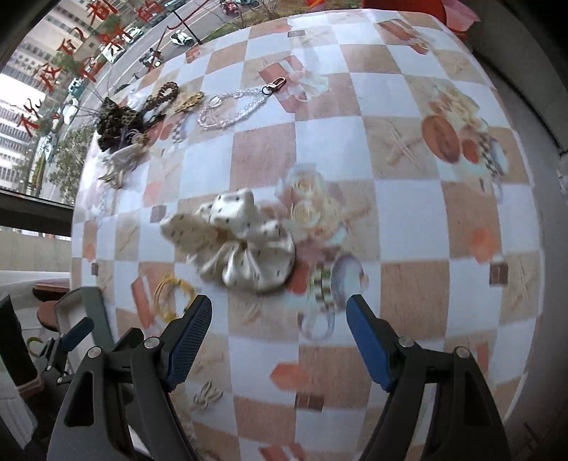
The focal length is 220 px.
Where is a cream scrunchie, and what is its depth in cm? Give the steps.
Pixel: (233, 242)
Edges: (200, 206), (274, 288)
Size in the image = √((274 − 200)² + (288 − 206)²) = 110 px
True size ≈ 8.6 cm
Depth = focal length × true size / size in the image = 220 × 8.6 / 110 = 17.2 cm
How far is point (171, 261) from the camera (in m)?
0.208
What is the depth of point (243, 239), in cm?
15.2
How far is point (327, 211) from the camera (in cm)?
16.9
